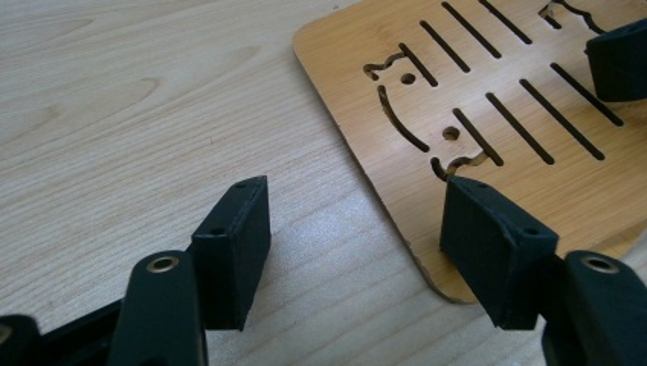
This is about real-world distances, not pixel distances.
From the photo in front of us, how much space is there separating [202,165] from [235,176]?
0.014 metres

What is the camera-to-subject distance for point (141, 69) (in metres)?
0.156

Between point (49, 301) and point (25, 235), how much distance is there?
2.7 cm

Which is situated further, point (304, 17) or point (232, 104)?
point (304, 17)

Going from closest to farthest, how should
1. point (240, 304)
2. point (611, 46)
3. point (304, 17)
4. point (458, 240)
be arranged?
1. point (240, 304)
2. point (458, 240)
3. point (611, 46)
4. point (304, 17)

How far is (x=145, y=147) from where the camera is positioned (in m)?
0.132

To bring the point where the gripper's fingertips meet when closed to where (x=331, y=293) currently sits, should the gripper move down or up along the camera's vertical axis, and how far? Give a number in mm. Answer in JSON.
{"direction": "down", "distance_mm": 27}

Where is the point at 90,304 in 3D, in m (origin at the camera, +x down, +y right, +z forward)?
(0.037, -0.071, 0.100)

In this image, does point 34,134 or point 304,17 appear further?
point 304,17

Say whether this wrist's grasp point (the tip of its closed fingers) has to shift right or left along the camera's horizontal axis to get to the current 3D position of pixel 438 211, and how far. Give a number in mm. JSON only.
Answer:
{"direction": "right", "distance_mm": 30}

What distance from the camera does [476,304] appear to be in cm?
10.4

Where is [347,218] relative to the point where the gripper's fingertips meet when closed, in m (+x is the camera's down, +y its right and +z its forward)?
(0.005, -0.001, 0.005)

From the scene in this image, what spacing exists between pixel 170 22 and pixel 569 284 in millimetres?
202

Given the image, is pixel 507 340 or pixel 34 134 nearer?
pixel 507 340

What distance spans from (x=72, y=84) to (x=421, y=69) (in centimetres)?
15.8

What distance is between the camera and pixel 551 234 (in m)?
0.065

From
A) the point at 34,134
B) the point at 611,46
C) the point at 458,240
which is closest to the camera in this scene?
the point at 458,240

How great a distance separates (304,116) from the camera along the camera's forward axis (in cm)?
14.4

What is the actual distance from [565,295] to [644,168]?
0.098 m

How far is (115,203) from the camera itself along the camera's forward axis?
11.8cm

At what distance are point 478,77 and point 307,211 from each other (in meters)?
0.095

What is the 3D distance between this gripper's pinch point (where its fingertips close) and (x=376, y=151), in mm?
27

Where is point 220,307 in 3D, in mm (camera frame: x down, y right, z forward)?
(25, -21, 66)

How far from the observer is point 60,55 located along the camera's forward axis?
15.9cm

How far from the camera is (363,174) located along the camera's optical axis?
12.9 cm

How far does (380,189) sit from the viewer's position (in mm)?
121

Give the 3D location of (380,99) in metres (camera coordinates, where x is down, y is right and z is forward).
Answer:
(-0.036, 0.024, 0.142)
